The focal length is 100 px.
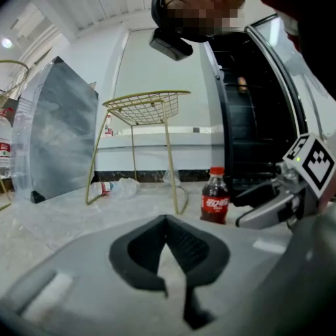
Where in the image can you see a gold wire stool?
[144,107]

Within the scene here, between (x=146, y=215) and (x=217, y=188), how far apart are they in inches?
9.25

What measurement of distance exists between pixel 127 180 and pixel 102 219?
0.226 metres

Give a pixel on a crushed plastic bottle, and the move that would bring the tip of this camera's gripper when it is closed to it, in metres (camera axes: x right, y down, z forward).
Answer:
(107,188), offset (-0.304, 0.057, 0.338)

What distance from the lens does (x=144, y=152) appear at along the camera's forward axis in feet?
2.527

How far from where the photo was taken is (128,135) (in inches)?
29.19

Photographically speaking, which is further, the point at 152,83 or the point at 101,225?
the point at 152,83

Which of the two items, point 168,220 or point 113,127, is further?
point 113,127

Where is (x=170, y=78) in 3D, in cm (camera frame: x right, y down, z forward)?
(4.3, -103.8, 91.5)

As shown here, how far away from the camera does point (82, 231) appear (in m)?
0.185

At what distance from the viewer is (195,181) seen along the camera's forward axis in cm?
78.9

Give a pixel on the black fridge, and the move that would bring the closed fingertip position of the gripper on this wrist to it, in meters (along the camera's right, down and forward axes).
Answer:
(250, 132), offset (0.560, -0.287, 0.438)

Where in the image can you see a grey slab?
(63, 132)

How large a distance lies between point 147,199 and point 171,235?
14.34 inches

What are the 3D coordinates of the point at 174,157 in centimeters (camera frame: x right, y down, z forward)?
(5.5, -8.0, 77.9)

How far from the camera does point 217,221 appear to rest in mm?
190

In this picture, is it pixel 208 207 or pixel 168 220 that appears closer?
pixel 168 220

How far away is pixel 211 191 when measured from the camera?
195mm

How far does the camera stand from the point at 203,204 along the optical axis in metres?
0.206

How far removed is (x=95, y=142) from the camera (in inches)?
28.04

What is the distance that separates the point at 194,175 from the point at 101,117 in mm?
989
